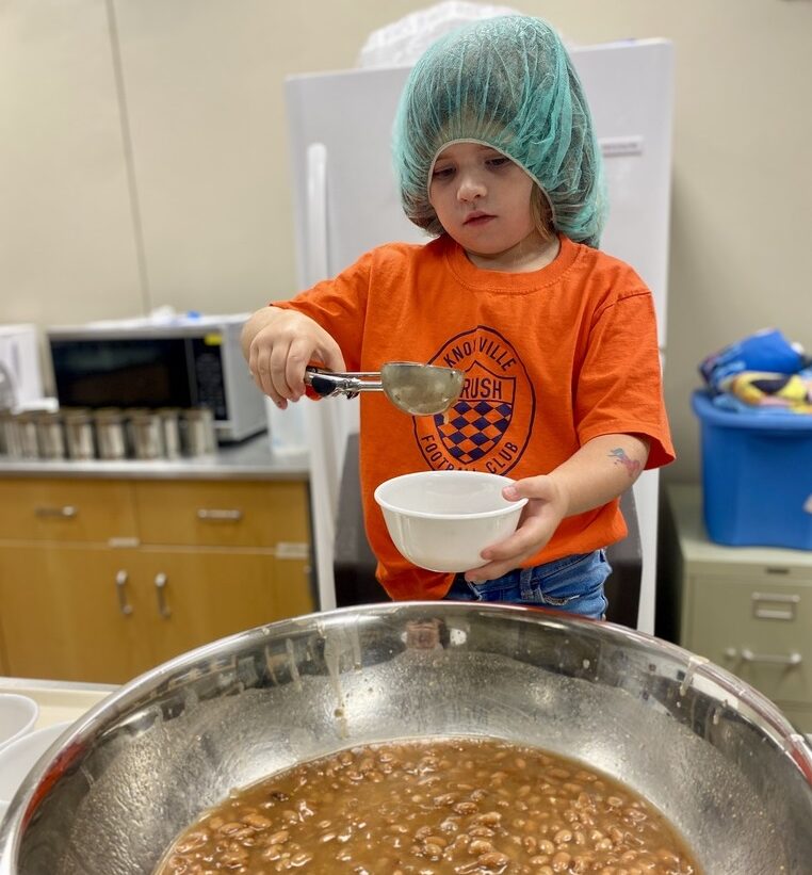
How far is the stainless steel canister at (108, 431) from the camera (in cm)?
222.1
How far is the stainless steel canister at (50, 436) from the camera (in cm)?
226.2
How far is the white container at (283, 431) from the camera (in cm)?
218.8
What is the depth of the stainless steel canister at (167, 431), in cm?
221.9
